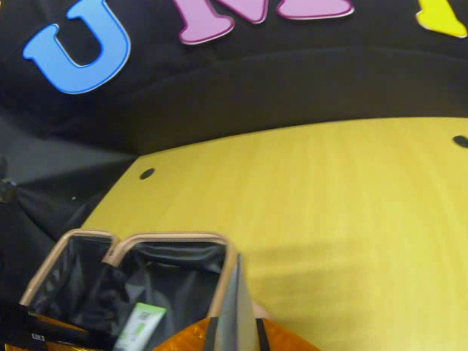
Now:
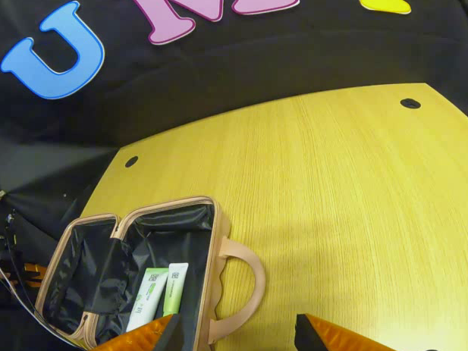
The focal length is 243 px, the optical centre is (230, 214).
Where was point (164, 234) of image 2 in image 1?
[166, 267]
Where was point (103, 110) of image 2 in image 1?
[123, 113]
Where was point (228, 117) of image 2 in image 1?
[260, 137]
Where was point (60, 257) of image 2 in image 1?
[51, 266]
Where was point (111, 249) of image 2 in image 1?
[101, 274]
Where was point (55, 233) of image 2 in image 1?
[55, 236]
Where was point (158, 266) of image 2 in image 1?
[153, 303]
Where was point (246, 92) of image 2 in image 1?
[284, 110]
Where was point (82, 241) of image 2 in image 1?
[75, 255]
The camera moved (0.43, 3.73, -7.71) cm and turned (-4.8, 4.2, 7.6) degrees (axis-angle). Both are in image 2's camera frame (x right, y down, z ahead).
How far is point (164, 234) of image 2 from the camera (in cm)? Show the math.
Match in image 1: (166, 267)
Lens distortion: too large to triangulate
Depth ≈ 47.5 cm
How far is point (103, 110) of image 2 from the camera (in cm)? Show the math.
Match in image 1: (123, 113)
Lens distortion: too large to triangulate
Depth ≈ 59.8 cm
